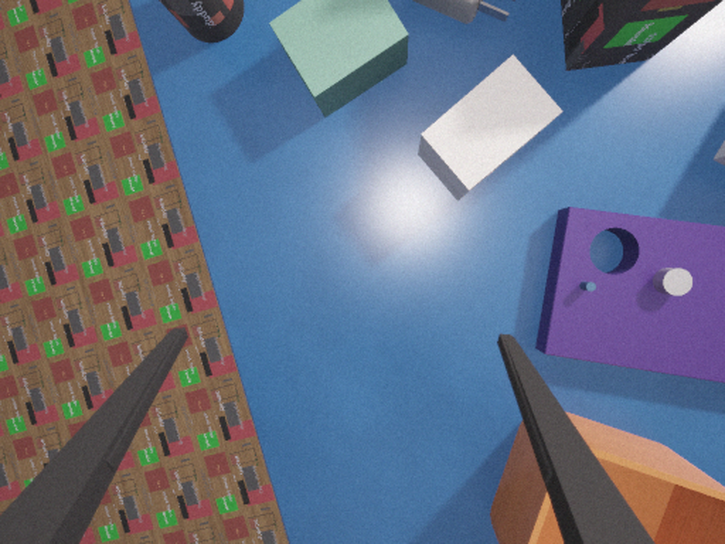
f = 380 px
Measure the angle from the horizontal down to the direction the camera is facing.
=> 84°.
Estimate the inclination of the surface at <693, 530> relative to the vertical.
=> 0°.
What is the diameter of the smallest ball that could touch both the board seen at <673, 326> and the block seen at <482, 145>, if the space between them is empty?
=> 4.4 cm.
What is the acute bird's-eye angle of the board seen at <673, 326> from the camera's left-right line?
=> 8°.
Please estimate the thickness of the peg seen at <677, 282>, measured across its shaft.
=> 1.5 cm.
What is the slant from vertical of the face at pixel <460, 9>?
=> 0°.
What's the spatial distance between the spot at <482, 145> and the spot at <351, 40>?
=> 9.3 cm.
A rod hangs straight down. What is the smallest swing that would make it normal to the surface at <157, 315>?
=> 0°.
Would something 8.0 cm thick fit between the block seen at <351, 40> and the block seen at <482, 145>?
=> No.
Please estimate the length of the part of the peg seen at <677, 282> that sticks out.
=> 0.9 cm.
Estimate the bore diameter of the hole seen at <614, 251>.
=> 2.7 cm.
